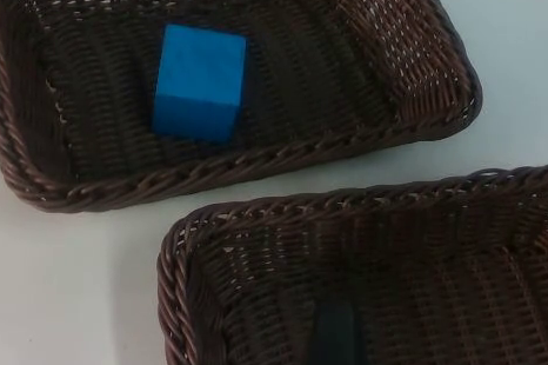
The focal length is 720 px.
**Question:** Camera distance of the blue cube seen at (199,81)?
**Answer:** 0.419 metres

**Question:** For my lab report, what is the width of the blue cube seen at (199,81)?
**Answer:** 0.049 metres

